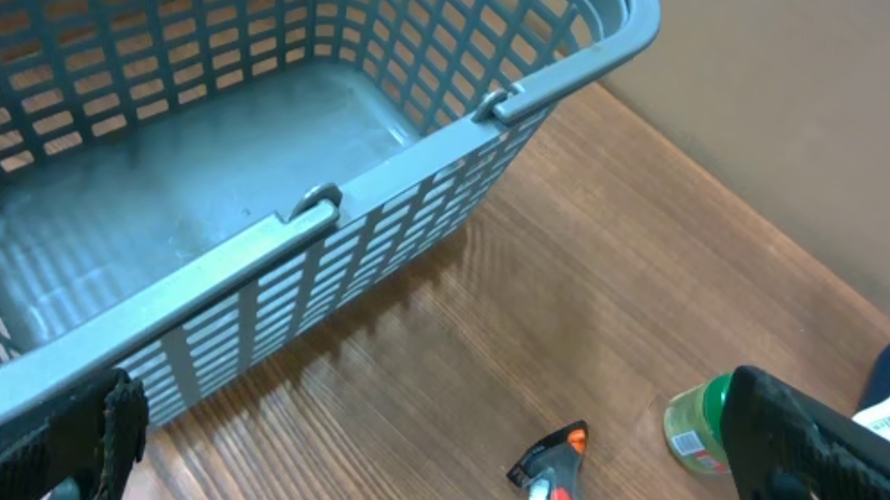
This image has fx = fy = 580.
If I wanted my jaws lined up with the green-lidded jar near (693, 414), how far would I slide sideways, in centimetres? 20.3cm right.
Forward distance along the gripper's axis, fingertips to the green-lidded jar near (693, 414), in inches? 10.2in.
